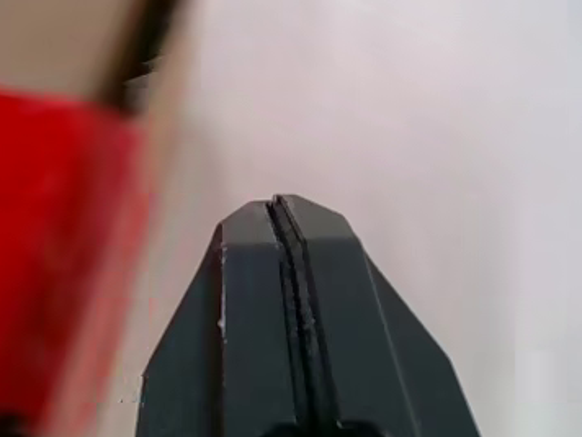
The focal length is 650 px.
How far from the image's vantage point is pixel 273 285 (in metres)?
0.07

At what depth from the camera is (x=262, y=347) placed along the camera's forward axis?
6.3cm

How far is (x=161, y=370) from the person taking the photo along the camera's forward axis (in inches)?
2.53

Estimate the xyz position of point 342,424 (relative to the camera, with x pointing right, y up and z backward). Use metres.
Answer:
(0.004, -0.018, -0.058)

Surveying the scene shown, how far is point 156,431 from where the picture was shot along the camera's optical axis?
0.195ft

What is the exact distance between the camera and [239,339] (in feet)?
0.21

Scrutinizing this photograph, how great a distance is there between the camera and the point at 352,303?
68 millimetres

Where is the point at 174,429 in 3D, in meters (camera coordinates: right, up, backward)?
(-0.011, -0.019, -0.059)

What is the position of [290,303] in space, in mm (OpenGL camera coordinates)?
(0, -9, -67)

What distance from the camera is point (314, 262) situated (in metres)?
0.07

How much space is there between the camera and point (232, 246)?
7.4 cm

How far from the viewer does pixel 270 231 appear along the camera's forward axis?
78 millimetres
